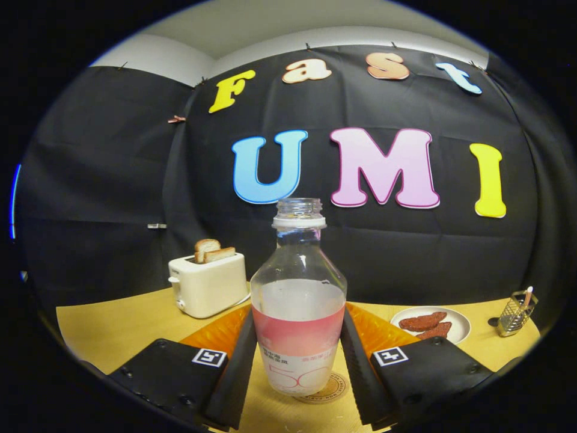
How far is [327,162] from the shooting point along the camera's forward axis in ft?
1.952

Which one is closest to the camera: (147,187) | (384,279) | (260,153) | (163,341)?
(163,341)

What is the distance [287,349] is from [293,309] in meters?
0.035

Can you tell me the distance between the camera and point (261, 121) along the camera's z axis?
2.345 ft

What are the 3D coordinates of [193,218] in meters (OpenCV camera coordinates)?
(-0.470, 0.008, 0.900)

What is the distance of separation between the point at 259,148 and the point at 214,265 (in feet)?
1.676

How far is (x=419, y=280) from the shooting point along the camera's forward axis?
1.514ft

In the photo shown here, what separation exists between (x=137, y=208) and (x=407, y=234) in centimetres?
119.5

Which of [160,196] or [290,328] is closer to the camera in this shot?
[290,328]

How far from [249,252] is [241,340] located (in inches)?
25.40

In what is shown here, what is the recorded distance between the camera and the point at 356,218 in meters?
0.551

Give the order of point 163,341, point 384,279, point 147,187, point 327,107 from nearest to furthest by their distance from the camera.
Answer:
point 163,341 → point 384,279 → point 327,107 → point 147,187

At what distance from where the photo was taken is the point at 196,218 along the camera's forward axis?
34.93 inches

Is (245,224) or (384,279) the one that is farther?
(245,224)

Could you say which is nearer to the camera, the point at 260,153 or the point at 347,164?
the point at 347,164

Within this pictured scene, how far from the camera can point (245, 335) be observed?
0.092 meters

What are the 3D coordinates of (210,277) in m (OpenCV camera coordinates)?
(-0.191, 0.165, 0.426)

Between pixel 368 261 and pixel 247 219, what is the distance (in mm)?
452

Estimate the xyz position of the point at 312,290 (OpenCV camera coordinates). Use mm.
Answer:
(12, 44, 95)

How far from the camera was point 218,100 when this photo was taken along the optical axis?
86.0cm

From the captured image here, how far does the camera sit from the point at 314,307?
9.2cm

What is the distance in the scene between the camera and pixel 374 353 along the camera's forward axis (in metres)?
0.059

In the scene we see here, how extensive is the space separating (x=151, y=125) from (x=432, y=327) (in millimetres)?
1546
